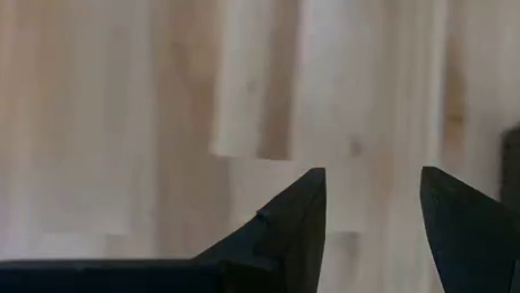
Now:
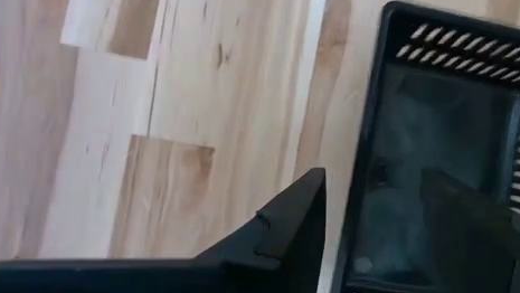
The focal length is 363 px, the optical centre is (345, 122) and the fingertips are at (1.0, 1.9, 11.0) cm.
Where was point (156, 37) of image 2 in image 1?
[296, 138]
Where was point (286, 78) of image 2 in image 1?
[415, 159]
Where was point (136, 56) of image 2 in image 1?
[283, 158]
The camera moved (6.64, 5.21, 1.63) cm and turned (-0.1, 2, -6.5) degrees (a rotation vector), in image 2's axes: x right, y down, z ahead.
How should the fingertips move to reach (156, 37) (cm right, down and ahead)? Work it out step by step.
Same point in image 1: (296, 138)
Lens distortion: small
Corrected for the turn = (296, 138) rotated by (0.1, -2, 6.5) degrees = (282, 131)
Shift in x = 282 - 156 = 126 px
Pixels from centre = 282 - 345 = -63 px
Depth = (focal length · move right - pixels from centre · move ahead) / shift = (363 · 6.64 - (-63) · 1.63) / 126 = (2410.32 - (-102.69)) / 126 = 2513.01 / 126 = 19.9 cm
Right of the camera = (x - centre x) · depth / focal length = (156 - 345) · 19.9 / 363 = -10.4 cm
Down from the camera = (y - centre y) · depth / focal length = (37 - 122) · 19.9 / 363 = -4.7 cm
Offset = (right, down, depth) - fingertips = (-10.4, -4.7, 19.9) - (1.0, 1.9, 11.0) = (-11.4, -6.6, 8.9) cm
If I closed now, would that point be between the fingertips? no
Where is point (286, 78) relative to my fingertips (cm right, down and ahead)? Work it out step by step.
Same point in image 1: (415, 159)
Lens distortion: small
Corrected for the turn = (415, 159) rotated by (0.1, -2, 6.5) degrees = (397, 165)
Shift in x = 397 - 286 = 111 px
Pixels from centre = 397 - 345 = 52 px
Depth = (focal length · move right - pixels from centre · move ahead) / shift = (363 · 6.64 - 52 · 1.63) / 111 = (2410.32 - 84.76) / 111 = 2325.56 / 111 = 21.0 cm
Right of the camera = (x - centre x) · depth / focal length = (286 - 345) · 21.0 / 363 = -3.4 cm
Down from the camera = (y - centre y) · depth / focal length = (78 - 122) · 21.0 / 363 = -2.5 cm
Offset = (right, down, depth) - fingertips = (-3.4, -2.5, 21.0) - (1.0, 1.9, 11.0) = (-4.4, -4.4, 10.0) cm
If I closed now, would that point be between the fingertips? no
